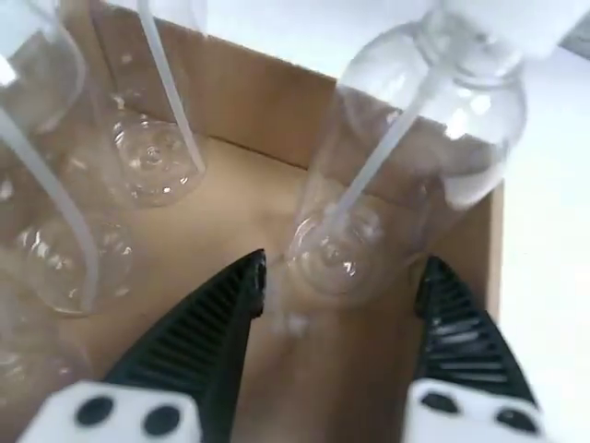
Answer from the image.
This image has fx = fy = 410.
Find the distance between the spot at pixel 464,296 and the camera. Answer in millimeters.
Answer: I'd say 108mm.
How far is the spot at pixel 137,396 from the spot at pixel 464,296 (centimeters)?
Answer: ~8.0cm
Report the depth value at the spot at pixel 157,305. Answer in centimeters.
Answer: About 17.4cm from the camera.
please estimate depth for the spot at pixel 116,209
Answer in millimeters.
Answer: The spot at pixel 116,209 sits about 196mm away.
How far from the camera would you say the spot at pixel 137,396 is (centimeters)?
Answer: It's about 7.6cm away.
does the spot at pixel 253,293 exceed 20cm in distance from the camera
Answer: No
